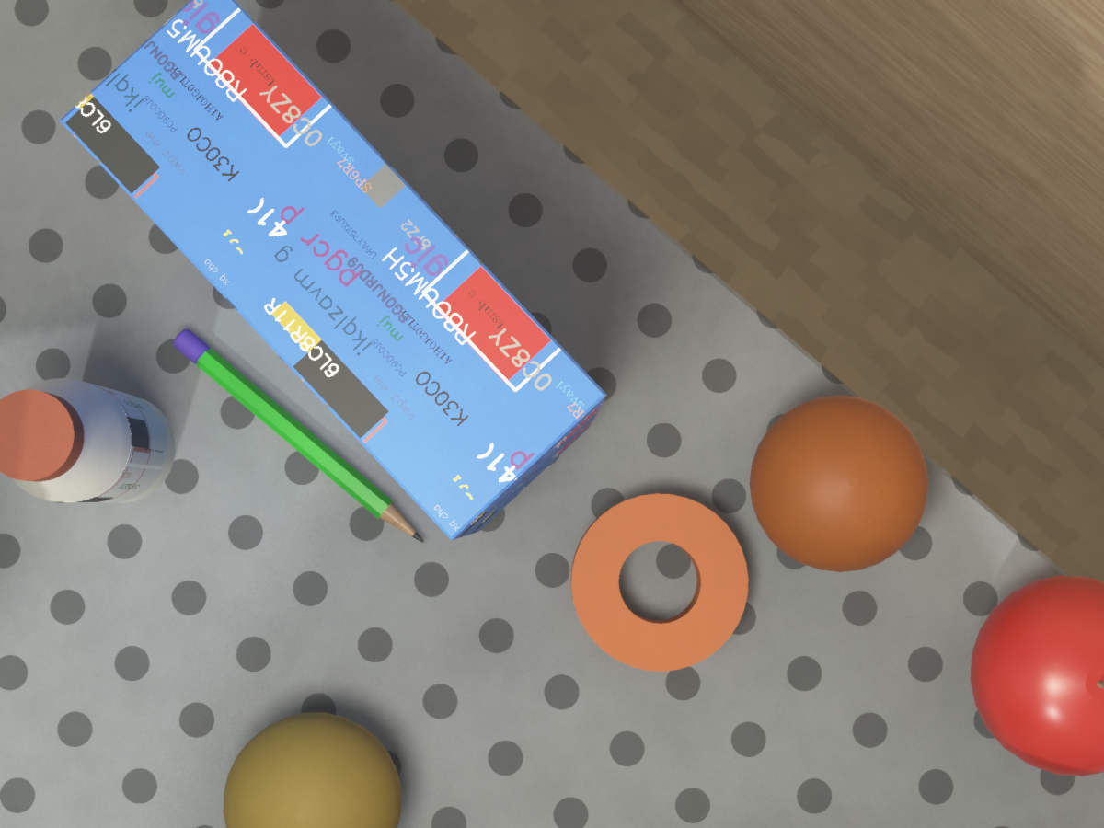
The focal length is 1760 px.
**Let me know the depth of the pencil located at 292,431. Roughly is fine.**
about 69 centimetres

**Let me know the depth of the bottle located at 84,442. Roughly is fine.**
about 59 centimetres

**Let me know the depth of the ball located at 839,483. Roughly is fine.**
about 64 centimetres

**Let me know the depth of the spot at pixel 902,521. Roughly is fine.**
about 65 centimetres

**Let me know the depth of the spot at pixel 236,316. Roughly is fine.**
about 71 centimetres

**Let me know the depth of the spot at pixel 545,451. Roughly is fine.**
about 50 centimetres

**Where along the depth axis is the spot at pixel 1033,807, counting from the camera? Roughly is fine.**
about 70 centimetres

